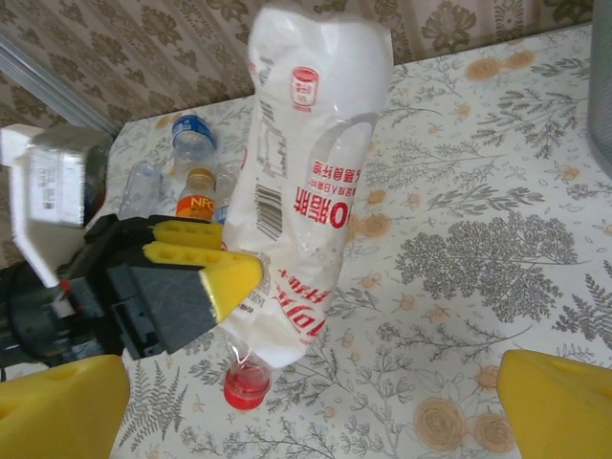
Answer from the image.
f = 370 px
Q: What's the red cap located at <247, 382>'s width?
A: I'd say 29 millimetres.
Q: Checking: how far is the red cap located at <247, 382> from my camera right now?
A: Roughly 237 millimetres.
